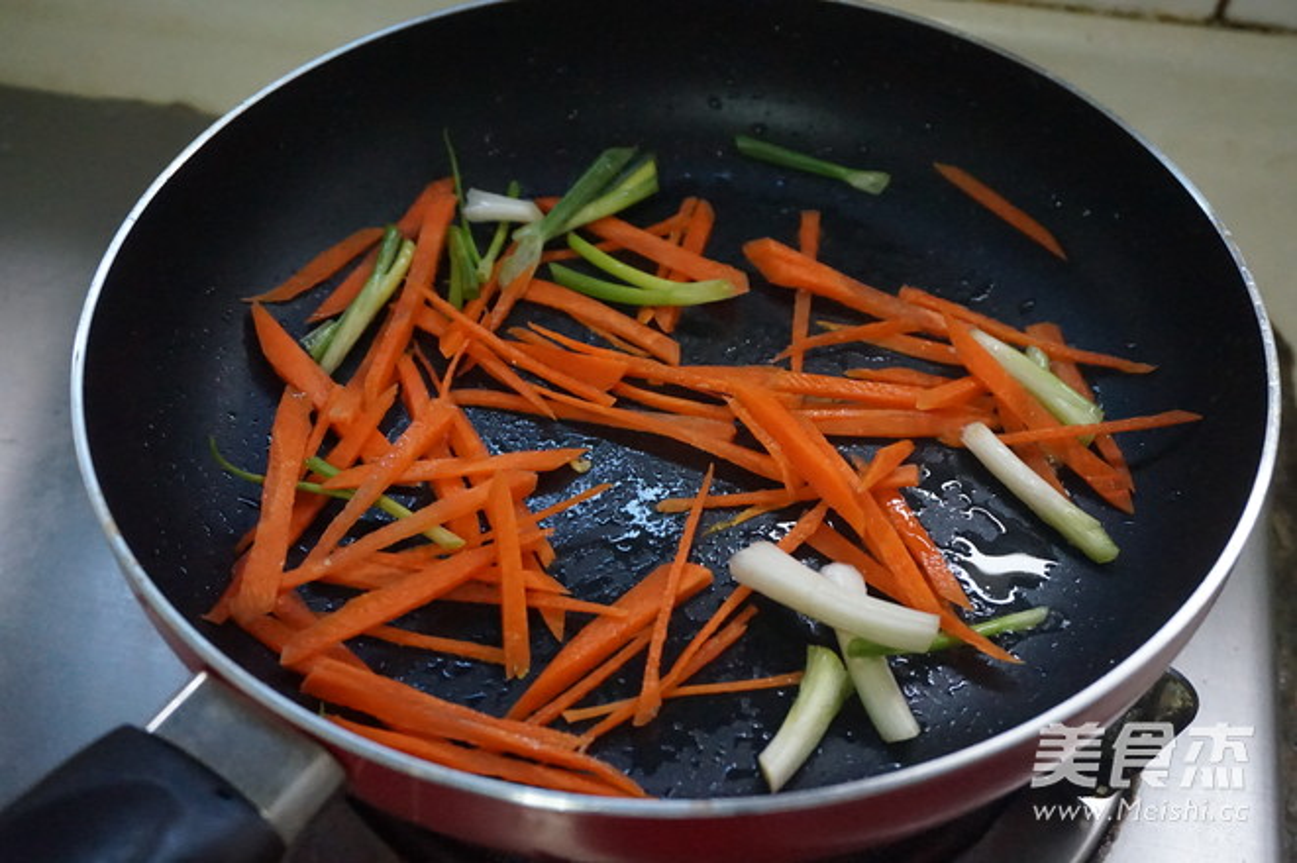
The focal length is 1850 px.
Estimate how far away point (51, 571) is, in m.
0.430
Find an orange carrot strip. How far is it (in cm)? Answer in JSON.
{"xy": [448, 720], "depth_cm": 36.8}
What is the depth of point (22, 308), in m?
0.484
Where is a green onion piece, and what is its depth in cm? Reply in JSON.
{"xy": [336, 493], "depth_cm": 41.2}
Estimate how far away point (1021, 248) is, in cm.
47.3
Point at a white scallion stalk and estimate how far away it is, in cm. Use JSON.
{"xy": [830, 599], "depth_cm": 38.7}
